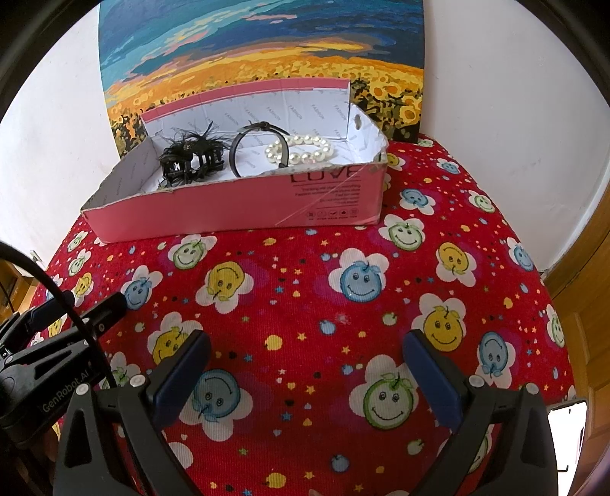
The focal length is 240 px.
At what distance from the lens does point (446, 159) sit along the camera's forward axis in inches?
9.83

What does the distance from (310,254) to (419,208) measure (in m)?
0.108

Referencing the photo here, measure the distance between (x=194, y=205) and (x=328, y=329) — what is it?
0.405ft

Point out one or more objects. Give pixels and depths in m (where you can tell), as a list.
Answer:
- dark strap watch (243, 152): 0.262 m
- pearl bracelet (305, 151)
- sunflower painting (266, 57)
- cable (57, 290)
- red smiley-patterned cloth (305, 285): 0.141 m
- pink cardboard box (236, 214): 0.159 m

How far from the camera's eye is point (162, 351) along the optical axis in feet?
0.376

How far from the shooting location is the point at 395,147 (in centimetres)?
26.2

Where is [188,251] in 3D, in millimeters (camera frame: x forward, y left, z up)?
(162, 89, 10)

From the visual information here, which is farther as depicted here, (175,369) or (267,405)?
(267,405)

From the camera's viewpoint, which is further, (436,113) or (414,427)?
(436,113)

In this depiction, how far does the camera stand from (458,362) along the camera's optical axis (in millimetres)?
102

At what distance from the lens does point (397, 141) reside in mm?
283

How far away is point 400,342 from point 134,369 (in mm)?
160

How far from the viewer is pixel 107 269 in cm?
15.7

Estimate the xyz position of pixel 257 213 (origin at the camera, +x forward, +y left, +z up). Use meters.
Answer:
(0.159, 0.034, 0.036)

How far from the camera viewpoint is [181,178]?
8.29 inches

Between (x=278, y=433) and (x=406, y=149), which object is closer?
(x=278, y=433)

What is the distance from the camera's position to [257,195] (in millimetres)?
146

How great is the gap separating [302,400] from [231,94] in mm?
301
